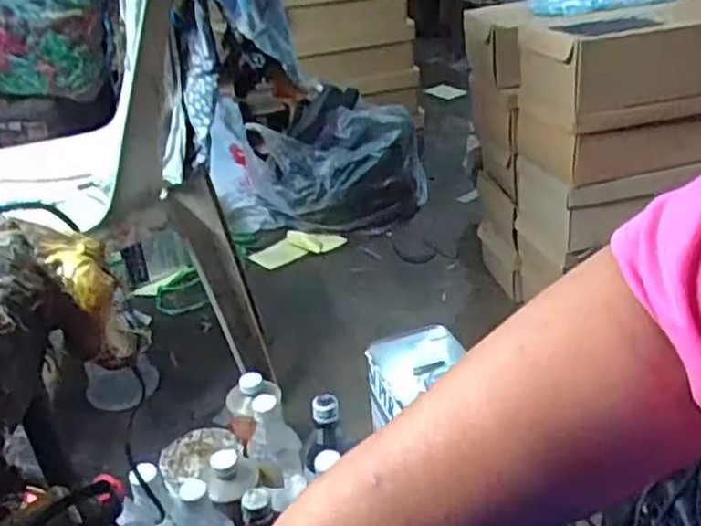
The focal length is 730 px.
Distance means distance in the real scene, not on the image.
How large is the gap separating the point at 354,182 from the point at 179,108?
0.69 meters

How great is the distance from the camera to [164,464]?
3.079ft

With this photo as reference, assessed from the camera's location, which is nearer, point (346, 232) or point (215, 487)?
point (215, 487)

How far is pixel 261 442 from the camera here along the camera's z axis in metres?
0.88

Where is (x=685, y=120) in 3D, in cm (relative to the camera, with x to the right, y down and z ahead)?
(48.4, -20.7, 104.9)

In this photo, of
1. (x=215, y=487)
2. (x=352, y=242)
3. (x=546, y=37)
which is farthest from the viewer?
(x=352, y=242)

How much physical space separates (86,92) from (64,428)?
0.90m

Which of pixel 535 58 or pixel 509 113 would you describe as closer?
pixel 535 58

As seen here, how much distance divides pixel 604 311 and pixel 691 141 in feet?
2.95

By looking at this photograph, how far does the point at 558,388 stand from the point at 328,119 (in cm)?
132.7

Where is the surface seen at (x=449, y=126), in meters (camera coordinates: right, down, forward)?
(0.288, -0.396, 2.106)

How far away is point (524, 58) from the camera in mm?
1053

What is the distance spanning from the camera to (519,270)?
1.28 meters

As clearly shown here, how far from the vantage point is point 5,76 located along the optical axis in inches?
61.43

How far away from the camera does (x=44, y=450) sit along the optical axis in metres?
0.60

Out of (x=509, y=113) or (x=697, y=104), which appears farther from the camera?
(x=509, y=113)

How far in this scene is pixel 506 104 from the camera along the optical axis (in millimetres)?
1142

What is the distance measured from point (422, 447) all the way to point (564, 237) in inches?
34.01

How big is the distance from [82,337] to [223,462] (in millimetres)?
416

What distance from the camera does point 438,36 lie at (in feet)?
8.88

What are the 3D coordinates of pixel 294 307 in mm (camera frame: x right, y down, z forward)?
(-101, 79, 1302)

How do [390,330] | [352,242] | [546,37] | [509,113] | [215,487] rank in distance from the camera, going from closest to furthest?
[215,487]
[546,37]
[509,113]
[390,330]
[352,242]

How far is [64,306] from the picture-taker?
1.491ft
